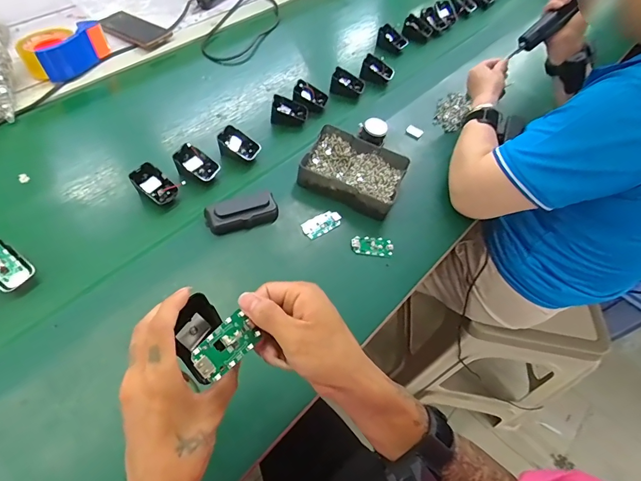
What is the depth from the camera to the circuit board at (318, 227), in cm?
61.1
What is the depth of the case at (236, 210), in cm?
59.2
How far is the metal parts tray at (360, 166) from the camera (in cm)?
65.2
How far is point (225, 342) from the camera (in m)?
0.304
